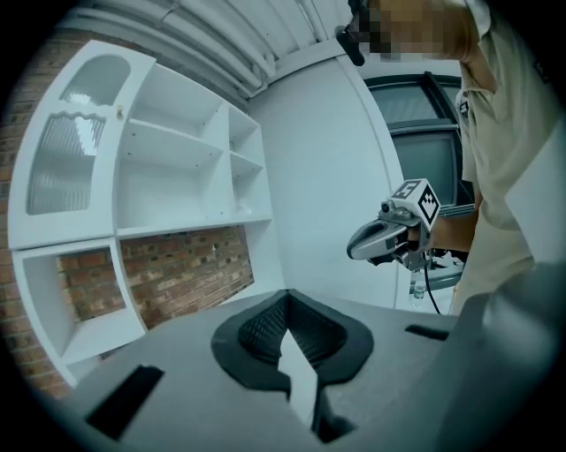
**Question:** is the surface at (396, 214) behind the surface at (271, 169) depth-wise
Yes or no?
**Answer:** no

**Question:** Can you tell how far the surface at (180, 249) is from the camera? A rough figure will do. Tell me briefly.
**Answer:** Roughly 59 cm from the viewpoint.

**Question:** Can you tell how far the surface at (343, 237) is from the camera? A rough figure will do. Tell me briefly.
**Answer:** Looks like 90 cm.

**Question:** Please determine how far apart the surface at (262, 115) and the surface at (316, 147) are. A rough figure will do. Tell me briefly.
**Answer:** About 74 cm, straight-line.

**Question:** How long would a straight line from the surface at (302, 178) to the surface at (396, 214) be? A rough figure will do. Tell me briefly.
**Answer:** About 88 cm apart.

